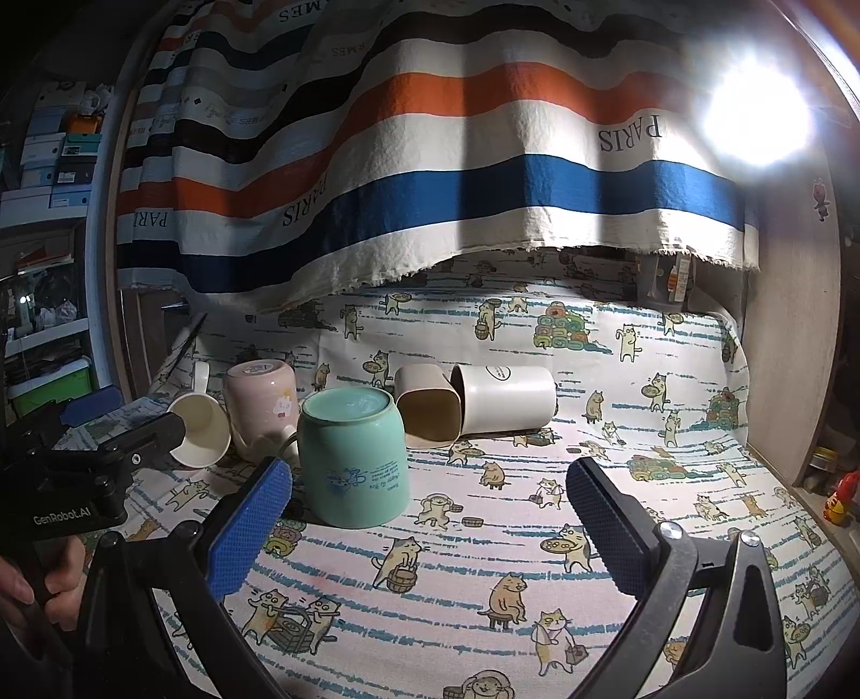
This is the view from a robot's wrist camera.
(1) Which statement about distance from the camera is true: the green cup at pixel column 350, row 435 is nearer or the white cup at pixel column 503, row 399 is nearer?
Solution: the green cup is nearer
(2) A laser rangefinder at the camera fires one pulse that strikes both the white cup at pixel column 503, row 399 and the green cup at pixel column 350, row 435. Does the reflection off the white cup at pixel column 503, row 399 come back earlier?
Solution: no
(3) If the white cup at pixel column 503, row 399 were packed so it is in the same image column as the green cup at pixel column 350, row 435, would that mean pushing it left?
Solution: yes
